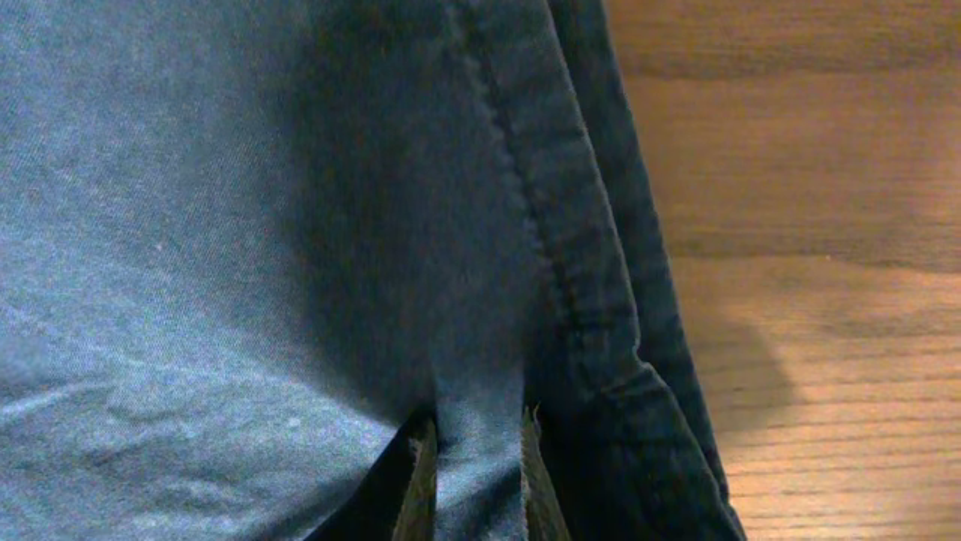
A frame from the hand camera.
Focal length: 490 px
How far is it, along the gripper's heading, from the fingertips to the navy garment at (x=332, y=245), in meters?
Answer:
0.005 meters
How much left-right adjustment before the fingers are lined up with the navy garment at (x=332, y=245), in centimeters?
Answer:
Left 2.4 centimeters
